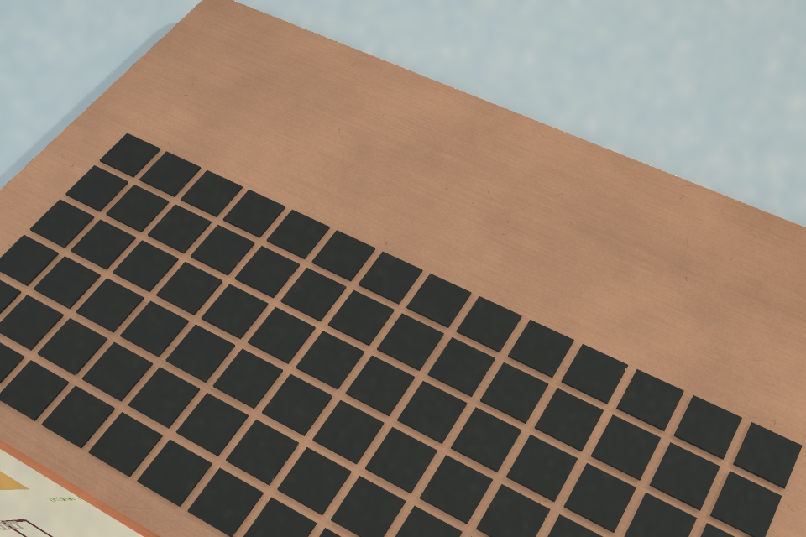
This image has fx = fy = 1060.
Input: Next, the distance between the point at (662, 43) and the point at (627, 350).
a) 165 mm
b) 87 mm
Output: a) 165 mm
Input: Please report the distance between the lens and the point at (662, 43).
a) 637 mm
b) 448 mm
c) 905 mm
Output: b) 448 mm
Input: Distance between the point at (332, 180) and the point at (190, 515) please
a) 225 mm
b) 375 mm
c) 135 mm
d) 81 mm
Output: c) 135 mm
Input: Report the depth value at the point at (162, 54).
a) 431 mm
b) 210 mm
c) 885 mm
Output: a) 431 mm
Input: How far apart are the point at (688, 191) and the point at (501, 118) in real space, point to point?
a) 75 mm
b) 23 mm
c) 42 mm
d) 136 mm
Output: a) 75 mm
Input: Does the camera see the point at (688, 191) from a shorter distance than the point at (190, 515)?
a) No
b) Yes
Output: a) No
